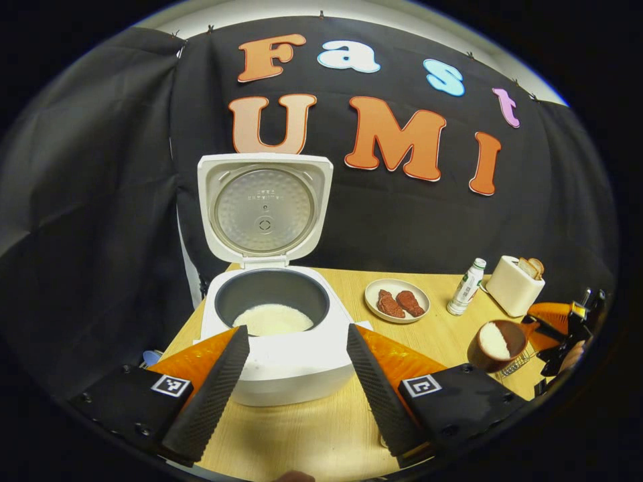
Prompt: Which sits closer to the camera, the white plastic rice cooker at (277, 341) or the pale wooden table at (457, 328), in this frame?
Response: Should be the white plastic rice cooker.

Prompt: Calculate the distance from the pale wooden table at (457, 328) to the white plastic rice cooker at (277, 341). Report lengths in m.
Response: Roughly 0.521 m.

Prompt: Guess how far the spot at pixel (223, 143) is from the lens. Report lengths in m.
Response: Roughly 0.708 m from the viewpoint.

